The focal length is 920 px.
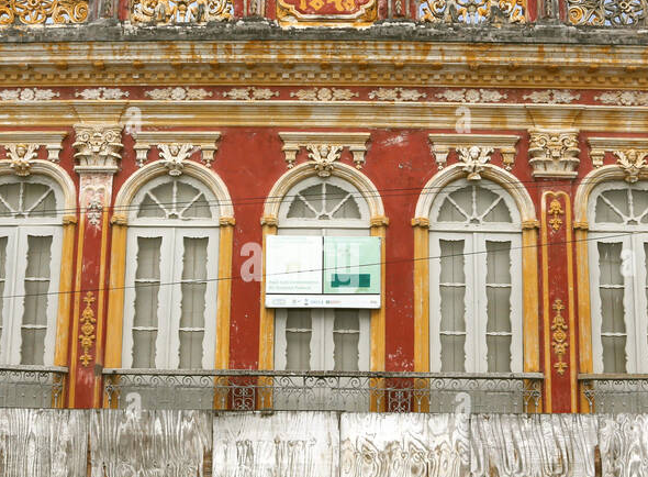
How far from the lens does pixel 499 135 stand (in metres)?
11.7

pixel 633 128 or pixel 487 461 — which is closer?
pixel 487 461

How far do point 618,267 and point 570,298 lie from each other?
2.69 feet

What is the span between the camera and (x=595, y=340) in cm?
1111

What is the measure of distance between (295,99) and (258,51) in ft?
2.45

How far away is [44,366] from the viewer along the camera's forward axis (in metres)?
10.8

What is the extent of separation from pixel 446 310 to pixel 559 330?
4.45 feet

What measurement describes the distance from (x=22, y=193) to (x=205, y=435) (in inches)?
225

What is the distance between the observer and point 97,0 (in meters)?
12.1

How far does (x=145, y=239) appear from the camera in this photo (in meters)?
11.5

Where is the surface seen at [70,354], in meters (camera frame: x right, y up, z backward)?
(-3.05, -1.40, -10.95)

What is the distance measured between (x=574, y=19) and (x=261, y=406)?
6323 millimetres

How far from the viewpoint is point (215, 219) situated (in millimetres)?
11529

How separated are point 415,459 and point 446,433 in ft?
1.08

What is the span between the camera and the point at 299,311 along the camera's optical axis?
11226 mm

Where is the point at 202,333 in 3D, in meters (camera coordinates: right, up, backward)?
(-1.48, -1.16, -11.14)

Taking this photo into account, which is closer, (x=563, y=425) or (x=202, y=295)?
(x=563, y=425)

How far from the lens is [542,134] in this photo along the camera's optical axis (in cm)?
1164

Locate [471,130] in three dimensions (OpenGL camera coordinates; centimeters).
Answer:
(184, 134, -1170)

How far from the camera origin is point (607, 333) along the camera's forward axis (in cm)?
1117
